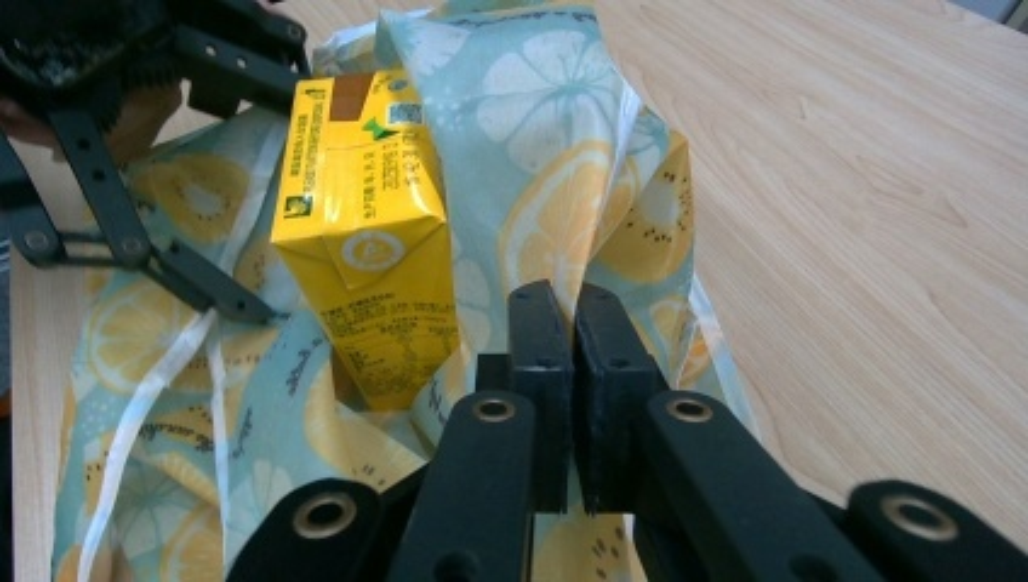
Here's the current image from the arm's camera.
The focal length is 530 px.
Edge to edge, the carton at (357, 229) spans 0.040 m.
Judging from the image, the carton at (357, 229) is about 0.108 m long.
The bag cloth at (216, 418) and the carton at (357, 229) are 0.120 m apart.
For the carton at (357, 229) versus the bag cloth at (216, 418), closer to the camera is the carton.
